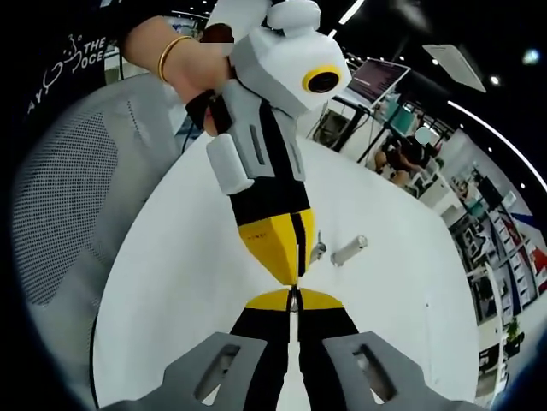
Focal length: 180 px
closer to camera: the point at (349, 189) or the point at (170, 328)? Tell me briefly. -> the point at (170, 328)
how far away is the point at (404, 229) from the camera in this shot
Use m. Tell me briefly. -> Its depth is about 0.448 metres.
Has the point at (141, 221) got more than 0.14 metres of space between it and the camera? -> yes
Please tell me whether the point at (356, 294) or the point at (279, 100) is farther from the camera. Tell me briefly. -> The point at (356, 294) is the more distant one.
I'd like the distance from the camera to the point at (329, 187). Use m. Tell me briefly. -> Depth: 0.407 metres.
